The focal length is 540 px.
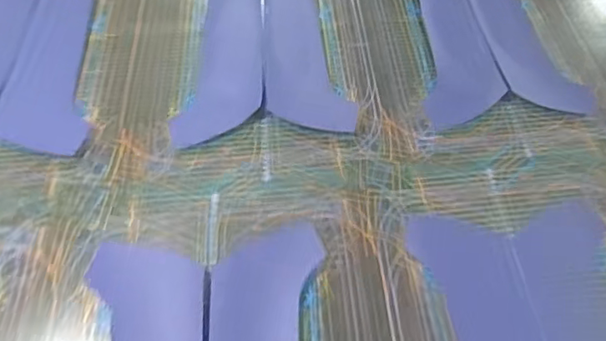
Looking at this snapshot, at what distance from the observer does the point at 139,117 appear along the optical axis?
880 mm

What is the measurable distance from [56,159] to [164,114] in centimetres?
16.1

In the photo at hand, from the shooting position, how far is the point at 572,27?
99.3cm

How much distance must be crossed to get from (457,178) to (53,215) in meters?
0.56

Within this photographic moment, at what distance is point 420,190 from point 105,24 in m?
0.64

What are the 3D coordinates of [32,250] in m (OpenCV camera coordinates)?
(-0.340, 0.100, 0.750)

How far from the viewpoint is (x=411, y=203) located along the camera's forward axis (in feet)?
2.49

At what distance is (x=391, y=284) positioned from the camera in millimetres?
689

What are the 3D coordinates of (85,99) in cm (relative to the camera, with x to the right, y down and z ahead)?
(-33.8, -11.4, 90.4)

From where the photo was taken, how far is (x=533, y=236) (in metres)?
0.72

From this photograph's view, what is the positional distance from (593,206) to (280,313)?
0.47 m

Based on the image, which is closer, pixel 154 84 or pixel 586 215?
pixel 586 215

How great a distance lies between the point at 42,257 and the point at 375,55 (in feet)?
1.92

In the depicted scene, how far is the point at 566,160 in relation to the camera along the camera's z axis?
2.580ft

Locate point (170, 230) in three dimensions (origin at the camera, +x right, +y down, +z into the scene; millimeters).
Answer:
(-172, 78, 754)

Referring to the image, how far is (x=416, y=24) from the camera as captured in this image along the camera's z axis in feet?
3.26

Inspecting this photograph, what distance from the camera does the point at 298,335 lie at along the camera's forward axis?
25.49 inches

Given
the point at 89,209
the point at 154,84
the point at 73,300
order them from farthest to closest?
the point at 154,84, the point at 89,209, the point at 73,300

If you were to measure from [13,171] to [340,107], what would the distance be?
47.6 centimetres

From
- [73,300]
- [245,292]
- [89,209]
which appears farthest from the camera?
[89,209]

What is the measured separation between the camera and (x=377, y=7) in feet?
3.38

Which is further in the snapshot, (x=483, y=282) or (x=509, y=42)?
(x=509, y=42)

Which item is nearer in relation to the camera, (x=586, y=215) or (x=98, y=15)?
(x=586, y=215)
